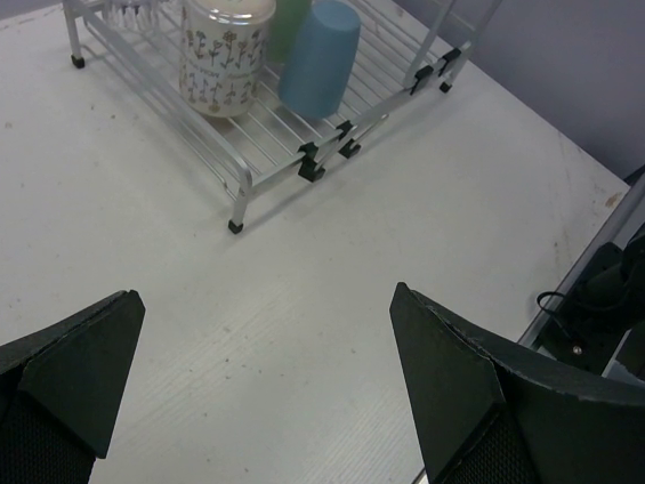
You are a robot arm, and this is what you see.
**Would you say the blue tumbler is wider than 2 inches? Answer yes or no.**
yes

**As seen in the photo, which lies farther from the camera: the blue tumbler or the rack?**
rack

